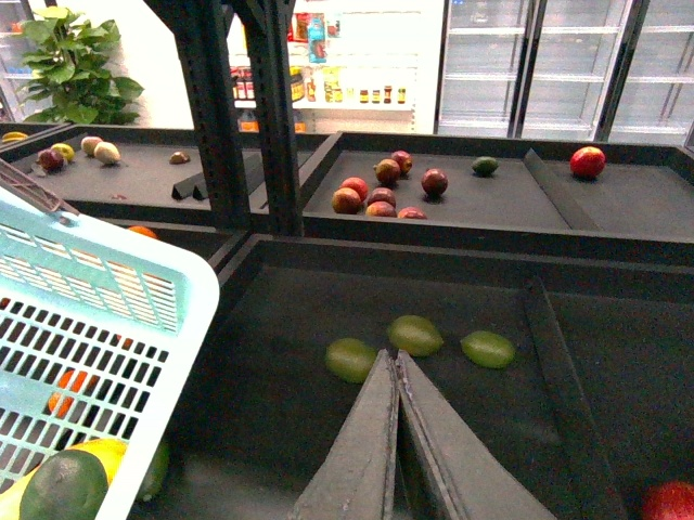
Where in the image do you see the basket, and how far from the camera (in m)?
107,294, 0.39 meters

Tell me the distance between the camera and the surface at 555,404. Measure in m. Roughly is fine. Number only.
0.61

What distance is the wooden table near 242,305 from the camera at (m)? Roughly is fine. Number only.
not in frame

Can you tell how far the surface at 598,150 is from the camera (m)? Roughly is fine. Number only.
1.24

